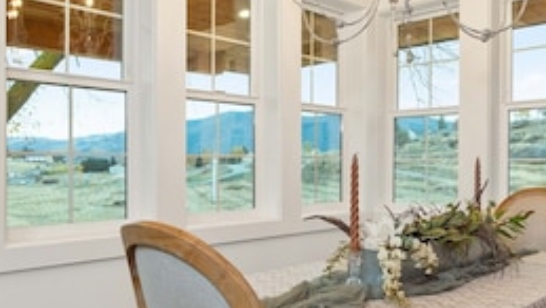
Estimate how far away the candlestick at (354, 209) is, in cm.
167.4
